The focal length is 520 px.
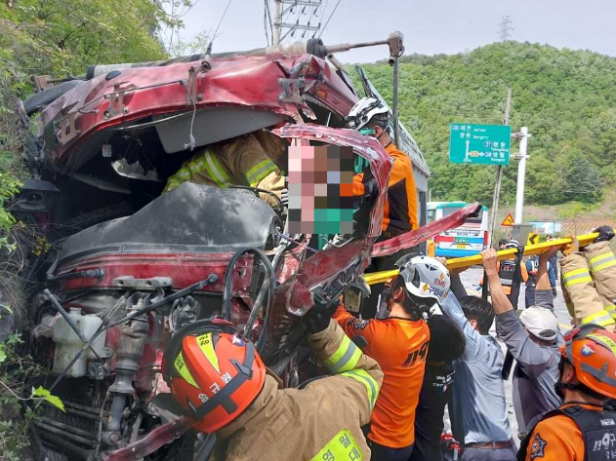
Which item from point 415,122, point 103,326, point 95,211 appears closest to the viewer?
point 103,326

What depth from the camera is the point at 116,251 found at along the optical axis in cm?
253

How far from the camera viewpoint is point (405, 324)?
303 centimetres

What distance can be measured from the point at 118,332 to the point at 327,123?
218 centimetres

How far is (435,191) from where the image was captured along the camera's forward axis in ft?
172

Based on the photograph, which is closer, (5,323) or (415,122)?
(5,323)

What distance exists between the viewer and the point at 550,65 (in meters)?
73.7

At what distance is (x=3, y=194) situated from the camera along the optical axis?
2.52 m

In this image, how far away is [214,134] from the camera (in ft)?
9.55

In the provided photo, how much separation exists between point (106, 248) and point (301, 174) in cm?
102

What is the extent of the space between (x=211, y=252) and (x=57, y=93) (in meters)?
2.36

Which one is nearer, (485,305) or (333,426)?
(333,426)

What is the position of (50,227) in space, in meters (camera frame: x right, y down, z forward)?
(-1.62, -0.02, 3.28)

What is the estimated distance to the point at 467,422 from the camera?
137 inches

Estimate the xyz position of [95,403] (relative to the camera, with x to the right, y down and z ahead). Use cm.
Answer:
(-94, 76, 231)

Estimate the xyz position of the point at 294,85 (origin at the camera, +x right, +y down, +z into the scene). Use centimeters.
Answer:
(-8, -80, 288)

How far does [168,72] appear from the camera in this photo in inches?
114

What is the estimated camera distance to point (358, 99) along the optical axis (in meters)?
3.98

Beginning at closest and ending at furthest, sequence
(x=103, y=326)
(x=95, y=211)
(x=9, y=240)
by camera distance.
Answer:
(x=103, y=326) < (x=9, y=240) < (x=95, y=211)

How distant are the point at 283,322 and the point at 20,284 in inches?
55.5

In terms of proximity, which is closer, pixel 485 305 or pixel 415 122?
pixel 485 305

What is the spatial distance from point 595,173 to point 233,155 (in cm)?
5688

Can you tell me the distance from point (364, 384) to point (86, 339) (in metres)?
1.21
